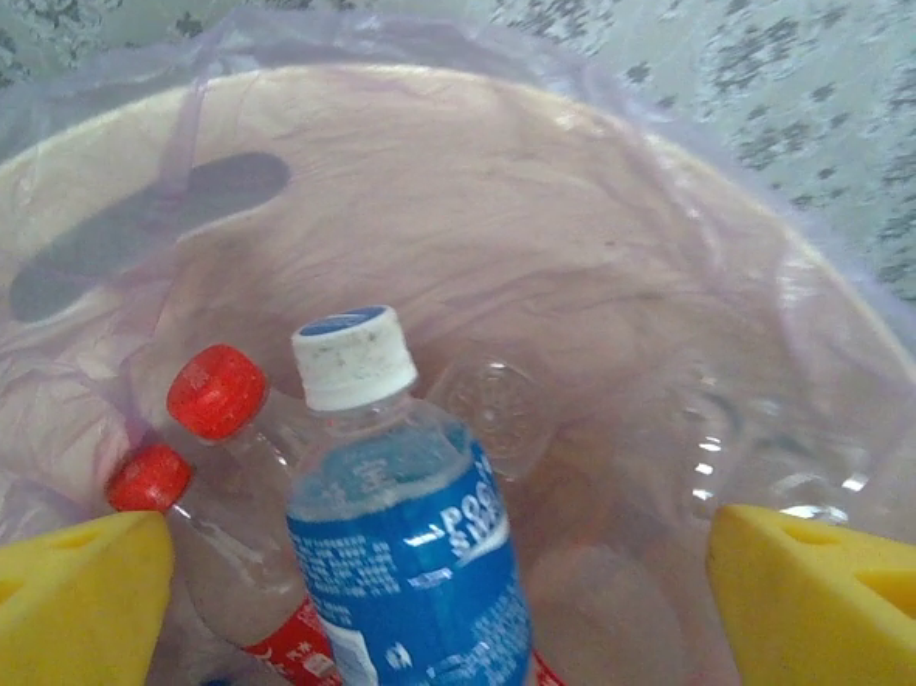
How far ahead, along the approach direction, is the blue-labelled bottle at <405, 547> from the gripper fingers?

0.041 meters

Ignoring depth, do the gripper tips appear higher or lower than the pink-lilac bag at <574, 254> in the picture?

lower

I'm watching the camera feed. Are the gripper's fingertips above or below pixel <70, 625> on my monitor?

above

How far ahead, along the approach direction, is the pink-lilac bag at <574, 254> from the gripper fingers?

0.137 meters

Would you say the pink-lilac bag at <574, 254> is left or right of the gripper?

right

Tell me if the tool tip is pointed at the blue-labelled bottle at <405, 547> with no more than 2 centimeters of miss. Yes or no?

no

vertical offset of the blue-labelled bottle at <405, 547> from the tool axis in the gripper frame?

down 0.045 meters

